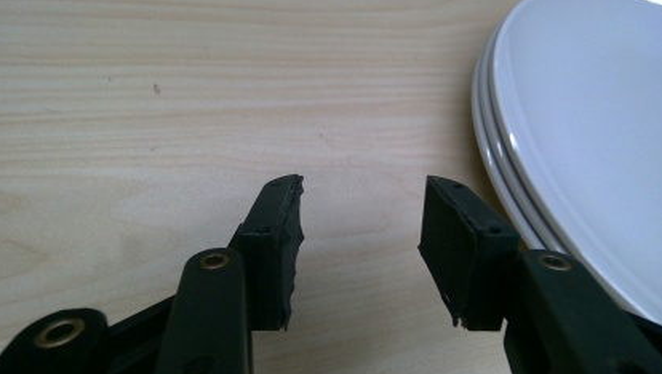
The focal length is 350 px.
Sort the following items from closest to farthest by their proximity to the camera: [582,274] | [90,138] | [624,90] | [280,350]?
[582,274]
[280,350]
[90,138]
[624,90]

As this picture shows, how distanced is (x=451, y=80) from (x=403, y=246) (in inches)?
3.78

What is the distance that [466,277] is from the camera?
0.249ft

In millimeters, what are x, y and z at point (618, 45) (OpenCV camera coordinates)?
(166, -82, 198)

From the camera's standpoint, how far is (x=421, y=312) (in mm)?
123

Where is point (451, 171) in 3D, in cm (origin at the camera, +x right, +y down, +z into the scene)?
(5.3, -0.7, 15.3)

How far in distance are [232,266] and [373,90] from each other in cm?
12.2

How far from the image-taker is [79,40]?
5.94 inches

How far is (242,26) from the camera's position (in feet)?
0.560

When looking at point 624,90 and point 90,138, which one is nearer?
point 90,138

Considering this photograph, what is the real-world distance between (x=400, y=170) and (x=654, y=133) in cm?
14.3

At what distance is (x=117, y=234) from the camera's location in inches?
4.66

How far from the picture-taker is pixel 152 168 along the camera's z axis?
0.131m

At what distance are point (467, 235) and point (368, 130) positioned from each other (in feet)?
0.291

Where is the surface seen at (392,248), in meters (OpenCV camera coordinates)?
(0.024, 0.024, 0.132)

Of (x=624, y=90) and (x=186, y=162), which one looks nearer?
(x=186, y=162)

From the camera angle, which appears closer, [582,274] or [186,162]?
[582,274]

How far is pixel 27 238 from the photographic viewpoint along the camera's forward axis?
0.372ft

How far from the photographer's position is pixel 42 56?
14.4 centimetres

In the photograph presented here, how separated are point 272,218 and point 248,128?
7.7 cm

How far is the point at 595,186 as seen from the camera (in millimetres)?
153

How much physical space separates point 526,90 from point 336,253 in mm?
122

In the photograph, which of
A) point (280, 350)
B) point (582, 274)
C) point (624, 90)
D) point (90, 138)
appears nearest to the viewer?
point (582, 274)
